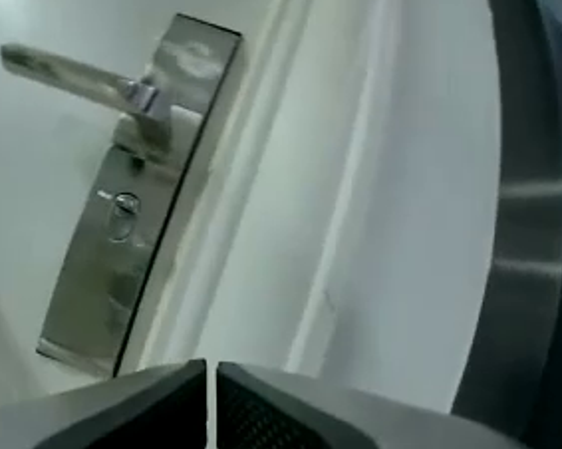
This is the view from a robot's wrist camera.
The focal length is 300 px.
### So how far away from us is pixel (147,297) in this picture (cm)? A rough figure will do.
21

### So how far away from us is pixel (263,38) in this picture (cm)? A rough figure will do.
27

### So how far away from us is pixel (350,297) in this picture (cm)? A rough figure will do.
24

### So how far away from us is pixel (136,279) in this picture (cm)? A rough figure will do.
21

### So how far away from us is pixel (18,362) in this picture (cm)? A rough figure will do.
18

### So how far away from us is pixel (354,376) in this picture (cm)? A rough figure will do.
24

